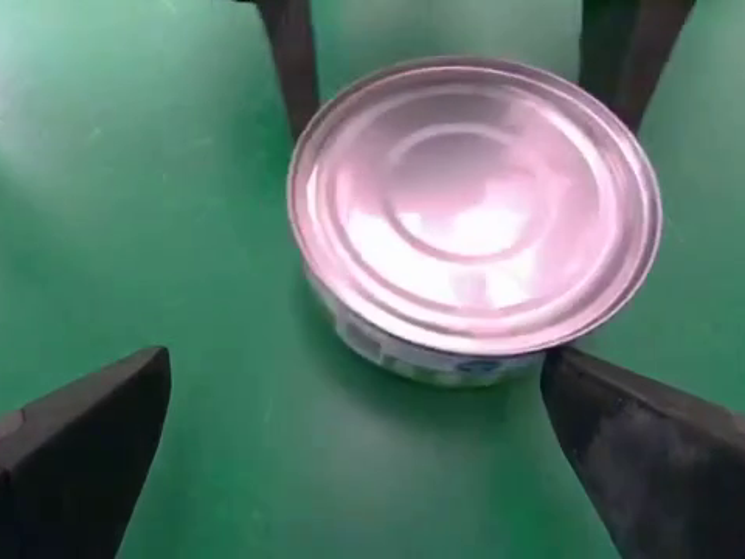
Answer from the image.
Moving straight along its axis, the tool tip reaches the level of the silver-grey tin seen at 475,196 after 2 centimeters.
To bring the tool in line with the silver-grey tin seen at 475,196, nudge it right.
